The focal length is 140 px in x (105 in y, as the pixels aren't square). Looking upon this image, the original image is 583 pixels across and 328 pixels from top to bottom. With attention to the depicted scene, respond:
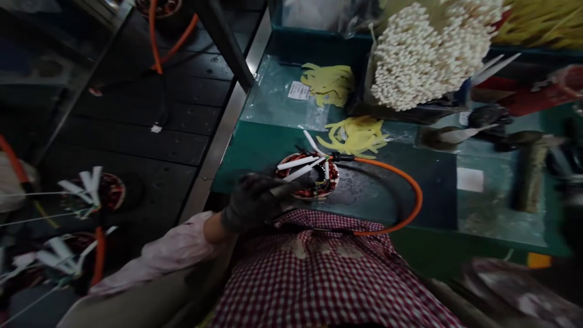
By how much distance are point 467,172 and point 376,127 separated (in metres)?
0.221

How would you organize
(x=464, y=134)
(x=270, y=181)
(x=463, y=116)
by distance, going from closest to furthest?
(x=270, y=181) → (x=464, y=134) → (x=463, y=116)

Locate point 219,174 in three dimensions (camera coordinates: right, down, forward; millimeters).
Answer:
(-159, 29, 324)

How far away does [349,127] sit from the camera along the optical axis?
0.322m

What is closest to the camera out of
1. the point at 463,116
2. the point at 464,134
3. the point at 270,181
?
the point at 270,181

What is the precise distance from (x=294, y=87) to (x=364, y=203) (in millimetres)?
391

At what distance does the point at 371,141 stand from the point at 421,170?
0.440 ft

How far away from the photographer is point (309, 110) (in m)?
0.340

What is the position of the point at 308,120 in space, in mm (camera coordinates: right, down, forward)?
(45, -138, 332)

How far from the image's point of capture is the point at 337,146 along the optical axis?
12.52 inches

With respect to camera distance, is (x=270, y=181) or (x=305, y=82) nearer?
(x=270, y=181)

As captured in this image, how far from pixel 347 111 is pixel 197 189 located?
419mm

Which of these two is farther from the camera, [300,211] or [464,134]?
[300,211]

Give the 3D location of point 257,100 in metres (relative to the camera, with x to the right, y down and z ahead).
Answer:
(-0.076, -0.207, 0.347)

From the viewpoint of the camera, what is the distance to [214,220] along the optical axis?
243 mm

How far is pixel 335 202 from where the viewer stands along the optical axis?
0.303 m

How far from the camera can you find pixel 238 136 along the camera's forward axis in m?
0.335

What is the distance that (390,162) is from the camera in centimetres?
31.2

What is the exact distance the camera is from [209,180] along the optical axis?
1.076 ft

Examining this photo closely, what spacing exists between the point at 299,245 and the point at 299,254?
2.3 centimetres

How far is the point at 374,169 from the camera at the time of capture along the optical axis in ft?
1.020

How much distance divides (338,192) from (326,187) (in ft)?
0.229

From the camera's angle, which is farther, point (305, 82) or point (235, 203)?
point (305, 82)
